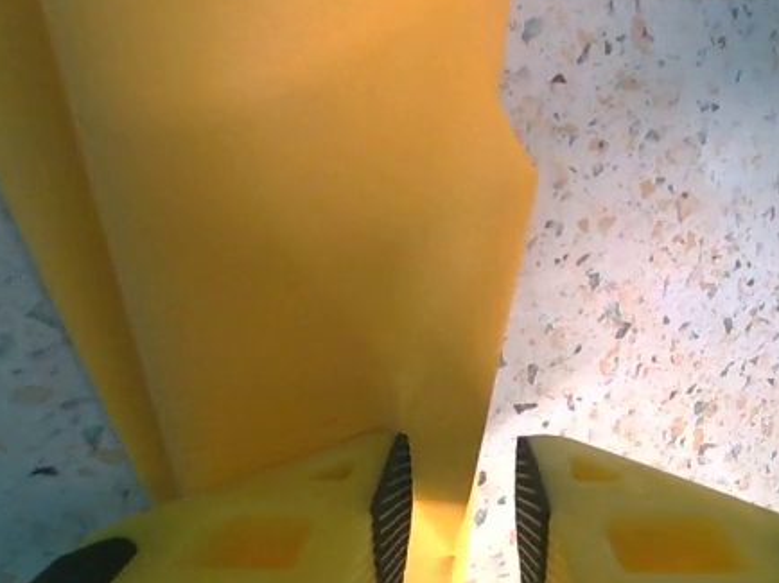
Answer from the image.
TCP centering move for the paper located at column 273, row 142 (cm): left: 2.1 and up: 4.5
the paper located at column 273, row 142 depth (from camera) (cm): 7.6
